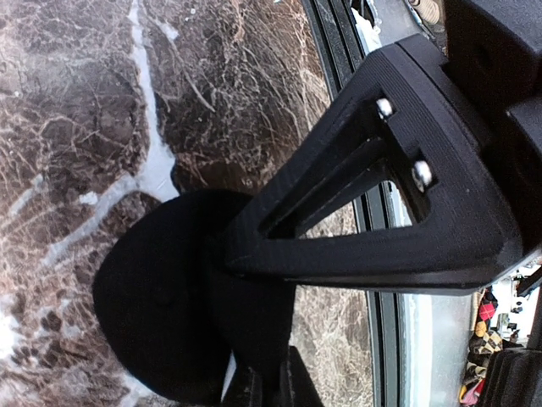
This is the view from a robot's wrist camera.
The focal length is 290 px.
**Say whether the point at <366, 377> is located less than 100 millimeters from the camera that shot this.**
no

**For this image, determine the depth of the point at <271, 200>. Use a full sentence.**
From where the picture was taken, the point at <271, 200> is about 8.7 centimeters away.

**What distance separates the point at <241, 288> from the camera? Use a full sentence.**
The camera is separated from the point at <241, 288> by 8.8 centimeters.

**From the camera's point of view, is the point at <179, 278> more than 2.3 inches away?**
yes

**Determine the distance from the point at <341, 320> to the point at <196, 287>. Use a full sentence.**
Taking depth into account, the point at <341, 320> and the point at <196, 287> are 9.2 centimeters apart.

